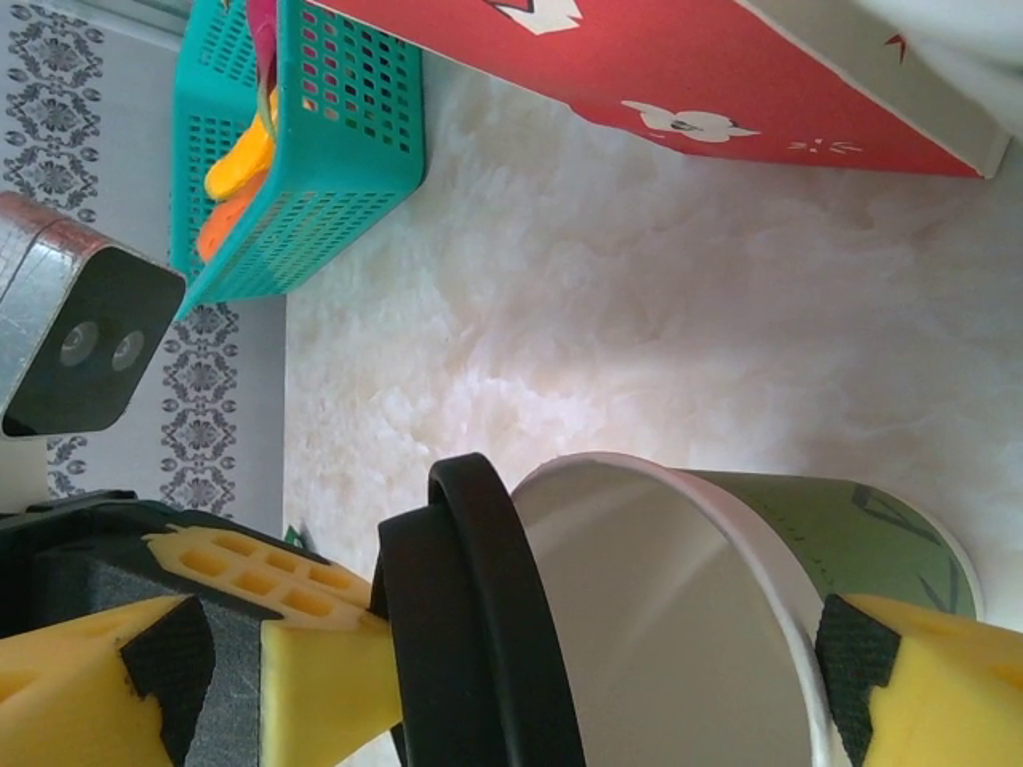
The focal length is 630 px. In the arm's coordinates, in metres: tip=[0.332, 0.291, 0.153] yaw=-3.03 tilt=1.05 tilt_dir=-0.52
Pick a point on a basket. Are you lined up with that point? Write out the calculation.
Basket: pixel (349, 152)
Going straight down, the gripper lands at: (518, 627)
Error right in the picture ≈ -0.260 m
Error up in the picture ≈ 0.196 m
Picture right, in the arm's axes = (cos(yaw), sin(yaw)) = (cos(-3.03), sin(-3.03)) = (-0.994, -0.111)
Picture up, in the arm's axes = (-sin(yaw), cos(yaw)) = (0.111, -0.994)
Move = error right · picture right + error up · picture up = -0.260 · (-0.994, -0.111) + 0.196 · (0.111, -0.994) = (0.280, -0.166) m
Target = tip + move = (0.332, 0.291) + (0.280, -0.166) = (0.612, 0.125) m
Distance to move = √(0.280² + (-0.166)²) = 0.326 m
Lined up (within 0.02 m)? 0.326 ≥ 0.02, so no
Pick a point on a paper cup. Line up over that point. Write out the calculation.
Paper cup: pixel (691, 579)
Going straight down, the gripper lands at: (518, 627)
Error right in the picture ≈ -0.032 m (measured parallel to the ground, though from here the point appears right of the landing spot)
Error up in the picture ≈ -0.008 m (measured parallel to the ground, though from here the point appears above the landing spot)
Picture right, in the arm's axes = (cos(yaw), sin(yaw)) = (cos(-3.03), sin(-3.03)) = (-0.994, -0.111)
Picture up, in the arm's axes = (-sin(yaw), cos(yaw)) = (0.111, -0.994)
Move = error right · picture right + error up · picture up = -0.032 · (-0.994, -0.111) + (-0.008) · (0.111, -0.994) = (0.031, 0.012) m
Target = tip + move = (0.332, 0.291) + (0.031, 0.012) = (0.363, 0.303) m
Distance to move = √(0.031² + 0.012²) = 0.033 m
Lined up to begin with (within 0.02 m)? 0.033 ≥ 0.02, so no
